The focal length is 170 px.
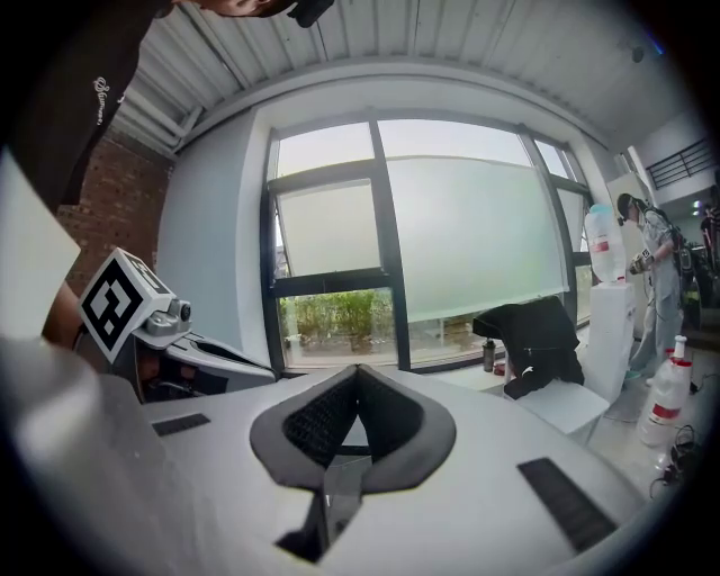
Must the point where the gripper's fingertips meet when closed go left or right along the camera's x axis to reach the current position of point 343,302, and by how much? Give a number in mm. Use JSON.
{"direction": "left", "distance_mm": 110}

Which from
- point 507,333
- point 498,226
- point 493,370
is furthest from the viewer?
point 498,226

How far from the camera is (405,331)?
101.0 cm

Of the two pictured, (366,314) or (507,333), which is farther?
(366,314)

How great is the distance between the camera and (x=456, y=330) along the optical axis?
1084mm

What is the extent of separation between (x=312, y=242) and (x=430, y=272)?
859 mm

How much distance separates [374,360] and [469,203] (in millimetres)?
1348

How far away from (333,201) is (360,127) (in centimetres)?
75.5

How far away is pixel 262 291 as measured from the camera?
1117mm

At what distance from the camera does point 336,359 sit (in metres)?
1.173

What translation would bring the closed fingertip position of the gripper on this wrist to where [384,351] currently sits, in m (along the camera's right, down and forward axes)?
(0.174, 0.411, 1.038)

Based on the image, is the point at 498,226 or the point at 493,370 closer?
the point at 493,370

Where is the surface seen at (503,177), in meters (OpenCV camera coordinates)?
(1.203, -0.914, 1.028)

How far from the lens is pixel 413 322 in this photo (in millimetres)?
1105

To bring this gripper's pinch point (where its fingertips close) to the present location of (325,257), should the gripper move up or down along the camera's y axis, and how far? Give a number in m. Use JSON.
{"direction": "up", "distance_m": 0.258}

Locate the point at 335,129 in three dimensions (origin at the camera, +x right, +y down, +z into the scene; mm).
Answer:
(-214, -1359, 1165)

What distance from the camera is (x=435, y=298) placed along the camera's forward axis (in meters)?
1.084

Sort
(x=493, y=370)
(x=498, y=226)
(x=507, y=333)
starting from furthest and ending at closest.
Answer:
(x=498, y=226), (x=493, y=370), (x=507, y=333)

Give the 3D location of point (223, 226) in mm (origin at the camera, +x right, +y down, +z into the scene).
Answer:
(-880, -380, 885)

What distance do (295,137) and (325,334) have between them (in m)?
1.737

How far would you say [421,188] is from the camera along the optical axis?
108.7cm

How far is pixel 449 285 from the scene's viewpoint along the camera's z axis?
3.521 ft

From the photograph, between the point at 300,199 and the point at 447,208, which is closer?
the point at 447,208

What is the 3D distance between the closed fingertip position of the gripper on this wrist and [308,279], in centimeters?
106.3

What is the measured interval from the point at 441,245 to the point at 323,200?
918mm

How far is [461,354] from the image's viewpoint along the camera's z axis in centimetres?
107.0

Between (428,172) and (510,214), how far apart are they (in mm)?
732
